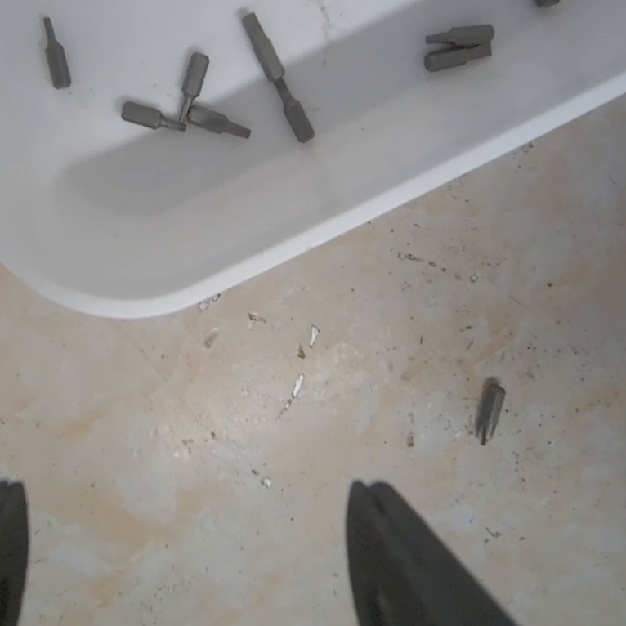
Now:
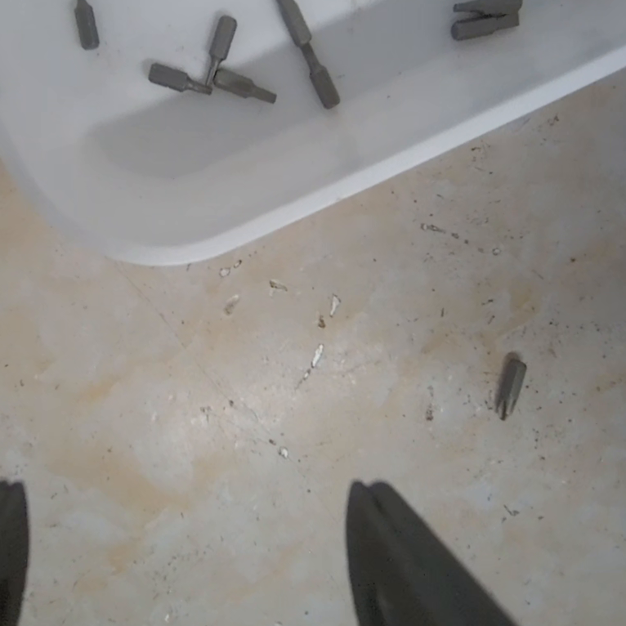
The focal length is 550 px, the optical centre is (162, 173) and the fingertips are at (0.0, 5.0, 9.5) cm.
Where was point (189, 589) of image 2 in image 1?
[175, 619]
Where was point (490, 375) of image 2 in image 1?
[469, 400]
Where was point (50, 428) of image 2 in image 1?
[32, 465]
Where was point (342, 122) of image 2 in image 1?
[317, 156]
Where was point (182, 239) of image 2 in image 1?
[155, 286]
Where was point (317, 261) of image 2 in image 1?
[295, 292]
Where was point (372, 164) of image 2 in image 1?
[349, 208]
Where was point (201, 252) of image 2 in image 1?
[175, 301]
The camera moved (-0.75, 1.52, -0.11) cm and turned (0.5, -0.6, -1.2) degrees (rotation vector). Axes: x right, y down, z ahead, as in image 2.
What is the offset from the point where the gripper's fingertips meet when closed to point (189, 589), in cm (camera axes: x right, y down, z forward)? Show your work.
In image 1: (175, 619)
Lens distortion: small
Corrected for the turn = (175, 619) rotated by (-0.5, 0.6, 1.2) degrees = (171, 627)
Disparity in y = 627 - 589 = 38 px
Pixels from centre = 627 - 173 = 454 px
Depth = (focal length * move down - pixels from centre * move ahead) / disparity = (550 * 1.52 - 454 * (-0.11)) / 38 = (836 - (-49.94)) / 38 = 885.94 / 38 = 23.3 cm
Right of the camera: about 1.1 cm
Down from the camera: about 16.5 cm
Offset = (right, down, depth) - fingertips = (1.1, 16.5, 23.3) - (0.0, 5.0, 9.5) = (1.1, 11.5, 13.8) cm
If I closed now, would that point be between the fingertips? no
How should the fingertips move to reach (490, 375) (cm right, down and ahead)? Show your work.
In image 1: (469, 400)
Lens distortion: small
Corrected for the turn = (469, 400) rotated by (-0.5, 0.6, 1.2) degrees = (473, 414)
Disparity in y = 414 - 375 = 39 px
Pixels from centre = 414 - 173 = 241 px
Depth = (focal length * move down - pixels from centre * move ahead) / disparity = (550 * 1.52 - 241 * (-0.11)) / 39 = (836 - (-26.51)) / 39 = 862.51 / 39 = 22.1 cm
Right of the camera: about 13.2 cm
Down from the camera: about 7.6 cm
Offset = (right, down, depth) - fingertips = (13.2, 7.6, 22.1) - (0.0, 5.0, 9.5) = (13.2, 2.6, 12.6) cm
If I closed now, would that point be between the fingertips? no
